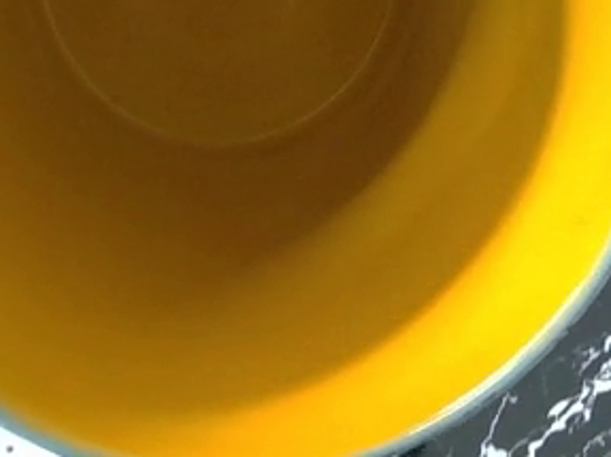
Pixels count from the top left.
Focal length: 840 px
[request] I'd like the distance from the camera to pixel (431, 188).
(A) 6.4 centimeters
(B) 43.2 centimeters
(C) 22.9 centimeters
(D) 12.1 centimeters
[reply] D
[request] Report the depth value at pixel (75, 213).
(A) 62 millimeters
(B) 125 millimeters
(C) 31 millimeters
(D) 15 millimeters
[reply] B
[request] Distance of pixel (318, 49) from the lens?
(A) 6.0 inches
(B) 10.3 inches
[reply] A
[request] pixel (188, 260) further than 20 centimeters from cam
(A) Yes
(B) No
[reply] B
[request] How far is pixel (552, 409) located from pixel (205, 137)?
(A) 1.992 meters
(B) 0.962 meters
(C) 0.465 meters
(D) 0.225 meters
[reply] C
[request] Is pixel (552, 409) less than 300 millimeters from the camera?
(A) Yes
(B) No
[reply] B
